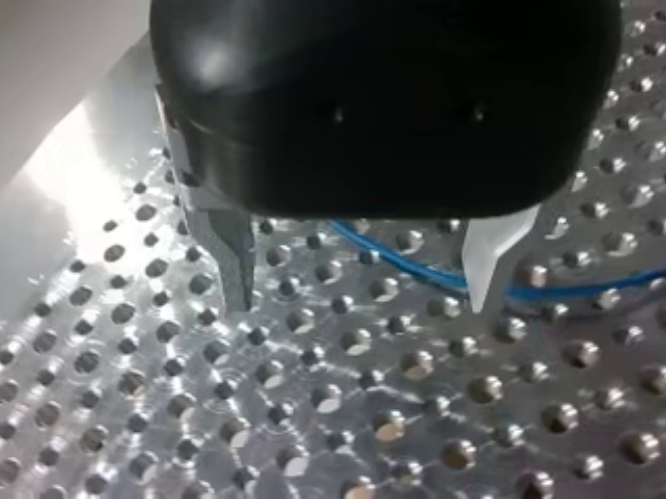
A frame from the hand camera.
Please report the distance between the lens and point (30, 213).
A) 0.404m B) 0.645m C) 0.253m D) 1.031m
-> C
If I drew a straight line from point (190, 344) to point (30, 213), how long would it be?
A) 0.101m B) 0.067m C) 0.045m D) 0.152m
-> A
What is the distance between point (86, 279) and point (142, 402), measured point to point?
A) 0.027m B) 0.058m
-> B
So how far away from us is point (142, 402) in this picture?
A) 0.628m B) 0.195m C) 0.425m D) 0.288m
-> B
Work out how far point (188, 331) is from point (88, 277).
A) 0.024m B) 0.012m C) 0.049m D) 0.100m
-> C
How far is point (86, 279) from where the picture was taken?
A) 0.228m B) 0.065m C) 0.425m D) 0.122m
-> A
